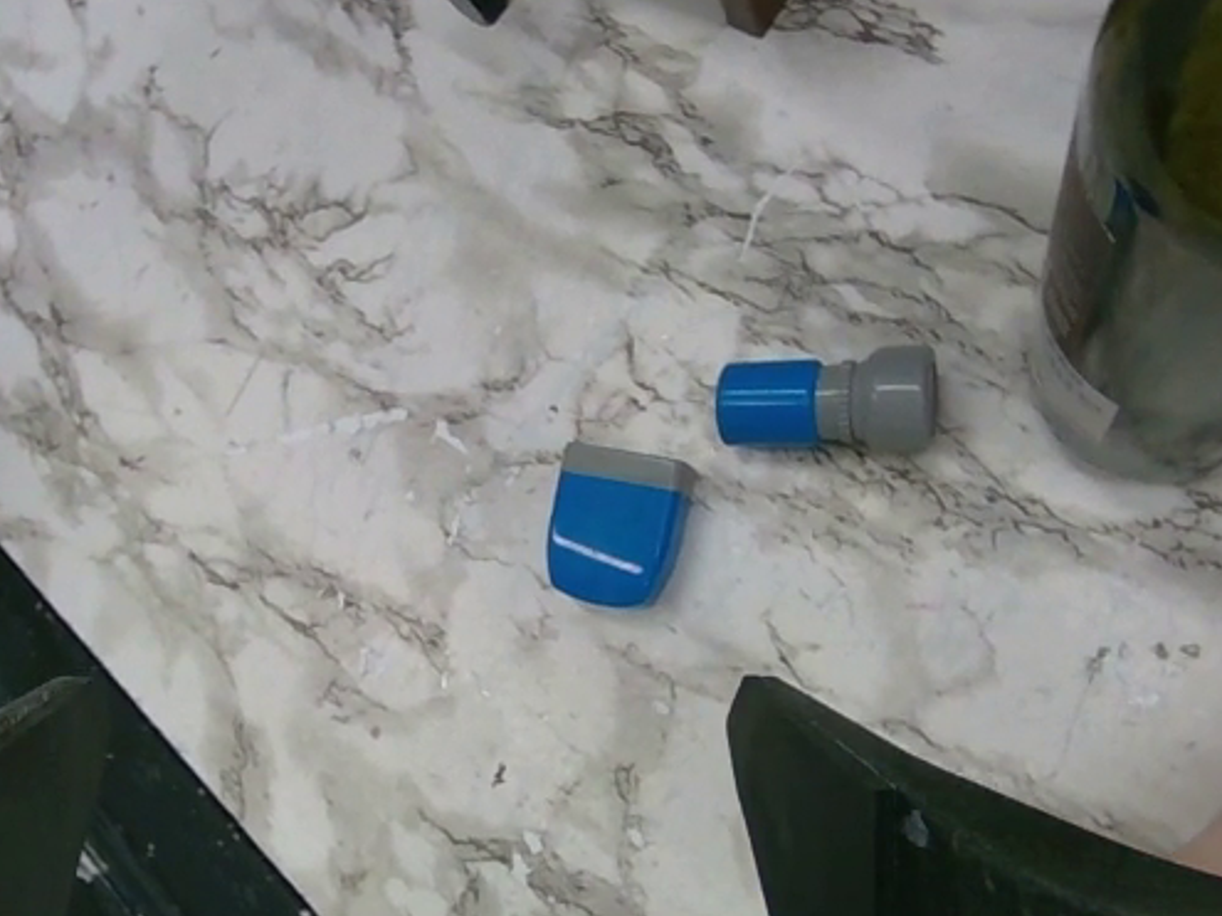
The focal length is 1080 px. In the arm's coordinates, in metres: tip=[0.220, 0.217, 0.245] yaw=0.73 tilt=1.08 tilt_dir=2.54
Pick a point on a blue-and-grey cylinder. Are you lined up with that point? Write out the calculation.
Blue-and-grey cylinder: pixel (823, 401)
Spot straight below the gripper: (730, 716)
Gap right in the picture ≈ 0.039 m
Gap up in the picture ≈ 0.094 m
Picture right, in the arm's axes = (cos(yaw), sin(yaw)) = (cos(0.73), sin(0.73)) = (0.745, 0.667)
Picture up, in the arm's axes = (-sin(yaw), cos(yaw)) = (-0.667, 0.745)
Move = gap right · picture right + gap up · picture up = 0.039 · (0.745, 0.667) + 0.094 · (-0.667, 0.745) = (-0.034, 0.096) m
New position = tip + move = (0.220, 0.217) + (-0.034, 0.096) = (0.186, 0.313) m
Distance to move = √((-0.034)² + 0.096²) = 0.102 m
Lined up (within 0.02 m)? 0.102 ≥ 0.02, so no
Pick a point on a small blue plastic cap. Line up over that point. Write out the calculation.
Small blue plastic cap: pixel (620, 522)
Spot straight below the gripper: (730, 716)
Gap right in the picture ≈ -0.028 m
Gap up in the picture ≈ 0.064 m
Picture right, in the arm's axes = (cos(yaw), sin(yaw)) = (cos(0.73), sin(0.73)) = (0.745, 0.667)
Picture up, in the arm's axes = (-sin(yaw), cos(yaw)) = (-0.667, 0.745)
Move = gap right · picture right + gap up · picture up = -0.028 · (0.745, 0.667) + 0.064 · (-0.667, 0.745) = (-0.064, 0.029) m
New position = tip + move = (0.220, 0.217) + (-0.064, 0.029) = (0.156, 0.246) m
Distance to move = √((-0.064)² + 0.029²) = 0.070 m
Lined up already (within 0.02 m)? 0.070 ≥ 0.02, so no
